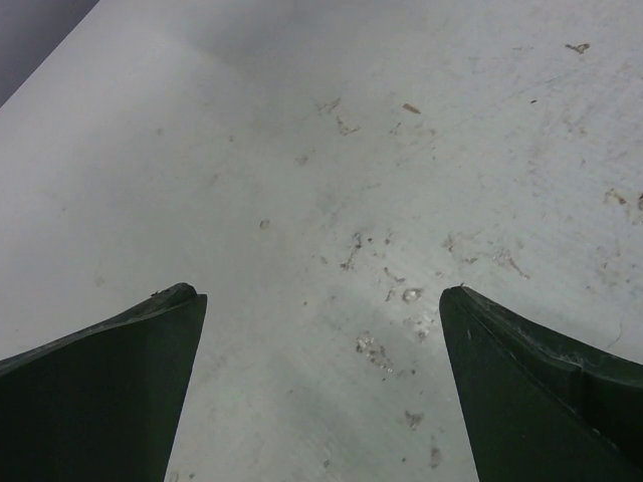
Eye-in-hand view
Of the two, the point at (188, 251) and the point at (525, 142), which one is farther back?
Between the point at (525, 142) and the point at (188, 251), the one that lies farther from the camera is the point at (188, 251).

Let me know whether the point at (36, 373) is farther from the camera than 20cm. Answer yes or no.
no

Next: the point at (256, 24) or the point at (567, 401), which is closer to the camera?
Measured from the camera, the closer of the point at (256, 24) and the point at (567, 401) is the point at (567, 401).

